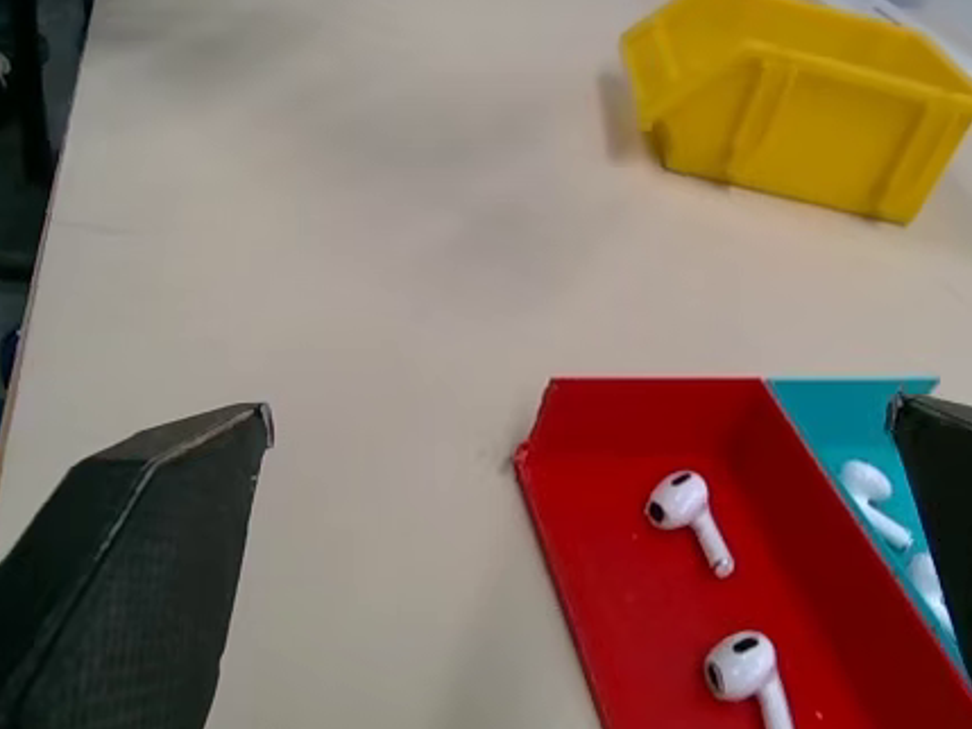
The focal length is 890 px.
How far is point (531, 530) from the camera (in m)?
0.27
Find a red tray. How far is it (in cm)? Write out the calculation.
Pixel: (719, 601)
Edge pixels: (591, 696), (901, 589)
Apparent size = √((901 - 591)² + (696 - 589)²) = 328 px
Real size ≈ 8.3 cm
Distance from the camera = focal length · real size / apparent size = 890 · 8.3 / 328 = 22.5 cm
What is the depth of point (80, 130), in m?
0.37
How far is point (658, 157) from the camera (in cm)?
50.3
